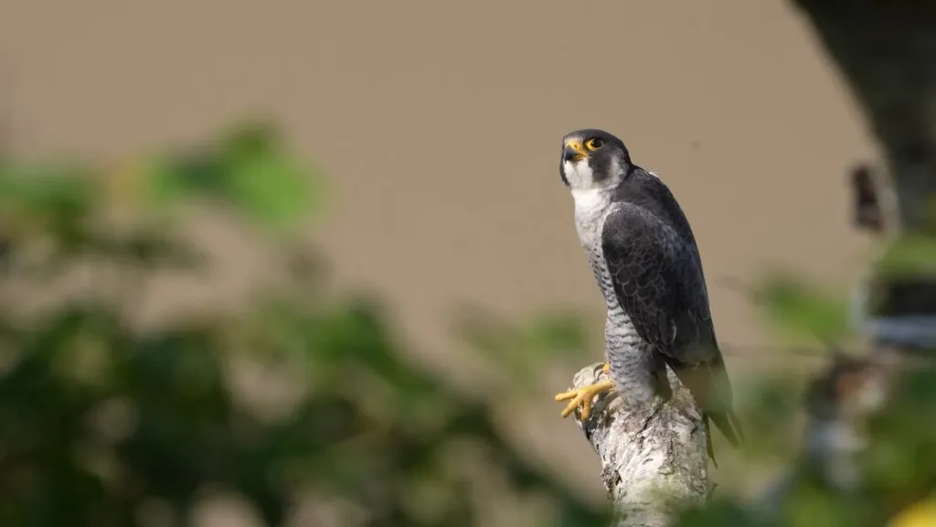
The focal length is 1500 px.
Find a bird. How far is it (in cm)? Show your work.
Location: (645, 284)
Edges: (591, 128), (712, 460)
Apparent size = sqrt((712 - 591)**2 + (460 - 128)**2) = 353 px
Actual size ~ 40.0 cm
Distance = focal length * actual size / apparent size = 1500 * 40.0 / 353 = 170.0 cm
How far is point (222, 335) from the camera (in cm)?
78.7
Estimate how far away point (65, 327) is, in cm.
77.2
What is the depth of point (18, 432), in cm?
77.1
